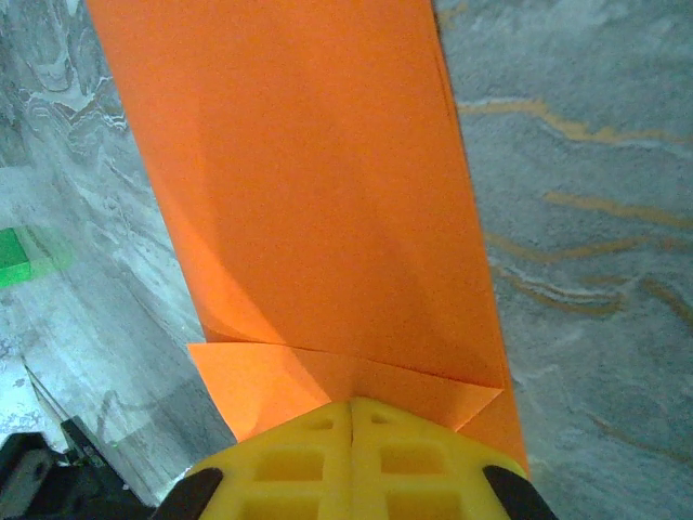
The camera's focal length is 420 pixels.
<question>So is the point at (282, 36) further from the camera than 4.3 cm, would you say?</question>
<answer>Yes.</answer>
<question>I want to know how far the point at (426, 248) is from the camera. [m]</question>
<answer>0.067 m.</answer>
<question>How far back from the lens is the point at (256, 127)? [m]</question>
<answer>0.086 m.</answer>
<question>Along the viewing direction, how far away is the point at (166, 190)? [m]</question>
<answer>0.123 m.</answer>
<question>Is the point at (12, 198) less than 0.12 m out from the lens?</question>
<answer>No.</answer>
